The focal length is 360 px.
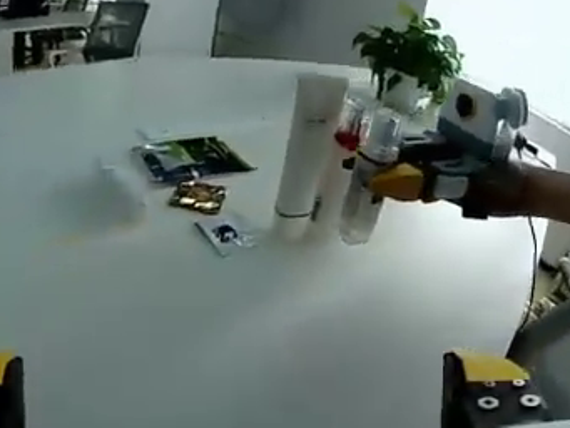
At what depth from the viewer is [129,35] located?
1.769m

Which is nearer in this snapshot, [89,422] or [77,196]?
[89,422]

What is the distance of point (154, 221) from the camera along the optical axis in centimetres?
37.5

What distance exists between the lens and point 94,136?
1.661ft

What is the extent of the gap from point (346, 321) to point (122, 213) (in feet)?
0.886

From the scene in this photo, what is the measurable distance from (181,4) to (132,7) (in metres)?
0.893

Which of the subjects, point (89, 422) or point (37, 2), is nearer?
point (89, 422)

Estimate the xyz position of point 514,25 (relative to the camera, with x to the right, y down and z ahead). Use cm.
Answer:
(163.9, -123.8, 179.3)

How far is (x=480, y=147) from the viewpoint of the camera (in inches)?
11.67

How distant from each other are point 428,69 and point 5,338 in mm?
1151

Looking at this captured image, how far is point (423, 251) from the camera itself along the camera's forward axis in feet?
1.472

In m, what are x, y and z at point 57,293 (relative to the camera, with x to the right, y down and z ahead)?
(-0.197, 0.073, 0.259)

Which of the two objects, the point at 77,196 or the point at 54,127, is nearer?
the point at 77,196

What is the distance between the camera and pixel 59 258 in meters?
0.291

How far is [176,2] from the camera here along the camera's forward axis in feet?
8.010

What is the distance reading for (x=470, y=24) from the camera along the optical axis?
201.7cm

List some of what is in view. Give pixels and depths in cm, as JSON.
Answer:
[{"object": "potted plant", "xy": [410, 57], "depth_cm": 97.9}, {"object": "white round table", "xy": [196, 350], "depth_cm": 25.9}, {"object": "tall white tube", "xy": [310, 152], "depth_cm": 34.5}]

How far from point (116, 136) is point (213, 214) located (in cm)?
25.4
